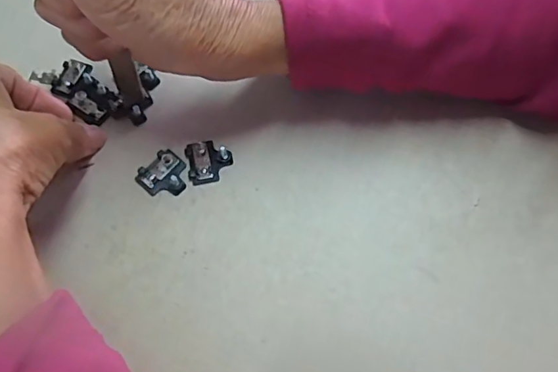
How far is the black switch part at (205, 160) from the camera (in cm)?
27.5
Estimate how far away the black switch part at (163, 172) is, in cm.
27.0
